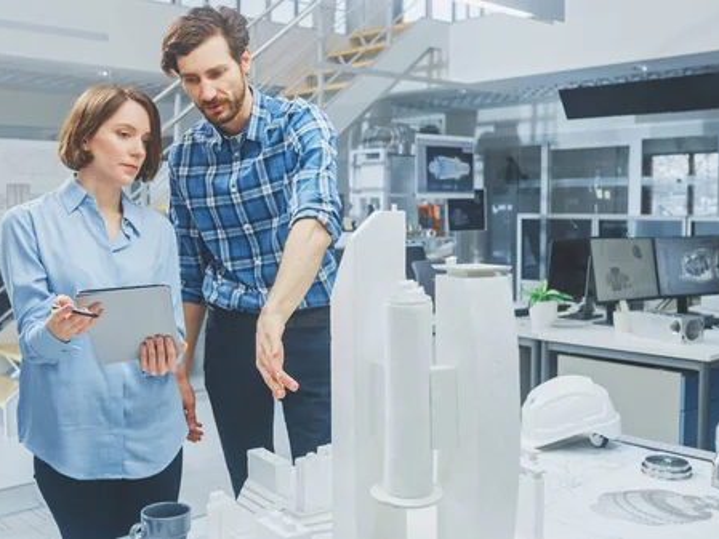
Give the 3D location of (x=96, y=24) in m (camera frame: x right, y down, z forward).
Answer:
(-2.04, -1.90, 6.37)

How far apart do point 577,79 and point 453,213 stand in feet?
6.96

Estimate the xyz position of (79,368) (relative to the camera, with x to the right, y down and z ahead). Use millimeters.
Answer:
(-498, 177, 1458)

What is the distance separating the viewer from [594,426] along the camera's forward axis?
1.83 metres

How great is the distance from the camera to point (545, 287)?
14.3 feet

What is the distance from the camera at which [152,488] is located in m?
1.53

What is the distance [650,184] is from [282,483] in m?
7.93

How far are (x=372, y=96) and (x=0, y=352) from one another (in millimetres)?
3562

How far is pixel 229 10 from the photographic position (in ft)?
5.01

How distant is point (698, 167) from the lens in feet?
26.6

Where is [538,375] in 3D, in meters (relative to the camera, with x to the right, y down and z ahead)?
(0.86, 0.50, 3.95)

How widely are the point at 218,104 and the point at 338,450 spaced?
0.74 m

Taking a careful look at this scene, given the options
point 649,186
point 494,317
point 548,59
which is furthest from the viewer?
point 649,186

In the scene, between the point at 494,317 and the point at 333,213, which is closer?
the point at 494,317

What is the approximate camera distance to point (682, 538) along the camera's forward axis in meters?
1.38

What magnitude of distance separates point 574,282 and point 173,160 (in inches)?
132

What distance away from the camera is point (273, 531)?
106 centimetres

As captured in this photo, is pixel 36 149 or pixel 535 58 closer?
pixel 36 149

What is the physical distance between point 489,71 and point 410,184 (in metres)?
1.69

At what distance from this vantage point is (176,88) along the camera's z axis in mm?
5212

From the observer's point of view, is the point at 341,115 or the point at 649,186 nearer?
the point at 341,115

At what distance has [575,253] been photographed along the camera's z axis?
465 cm

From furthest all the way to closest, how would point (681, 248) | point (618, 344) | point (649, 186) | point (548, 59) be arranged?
1. point (649, 186)
2. point (548, 59)
3. point (681, 248)
4. point (618, 344)
